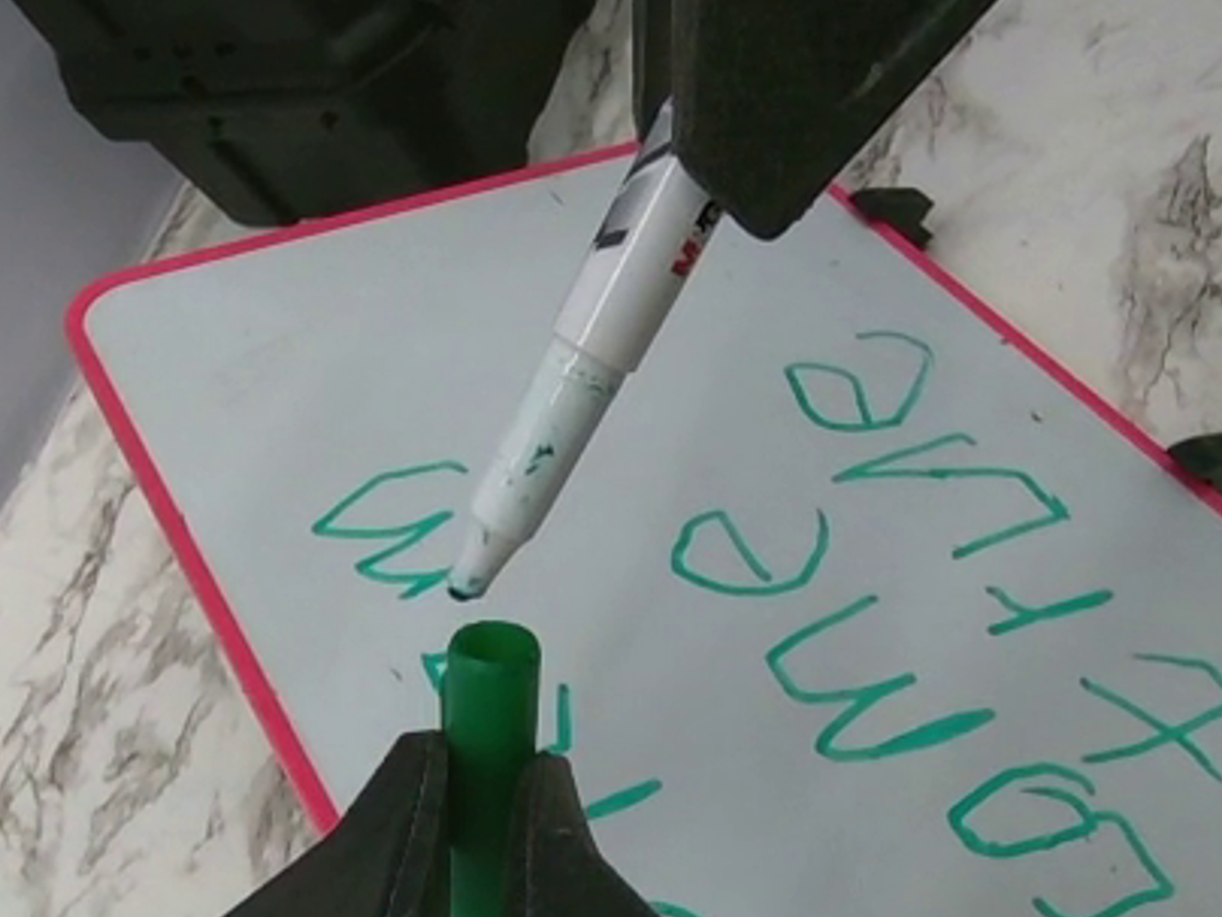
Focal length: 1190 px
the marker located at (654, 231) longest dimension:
4.9 cm
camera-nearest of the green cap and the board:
the green cap
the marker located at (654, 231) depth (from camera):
11.2 cm
